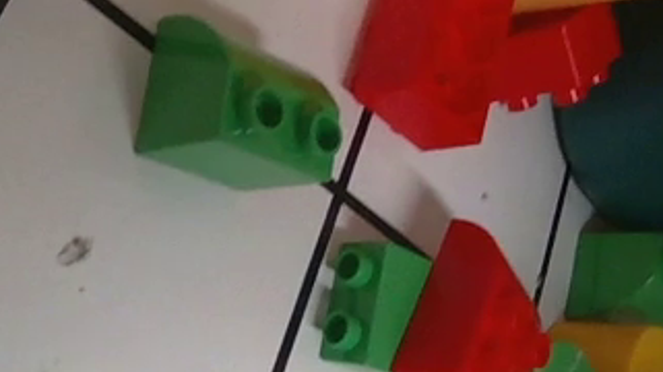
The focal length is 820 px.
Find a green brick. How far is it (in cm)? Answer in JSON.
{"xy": [238, 108], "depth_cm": 15.5}
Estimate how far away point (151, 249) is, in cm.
17.7
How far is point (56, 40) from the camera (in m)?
0.16
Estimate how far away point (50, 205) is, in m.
0.16
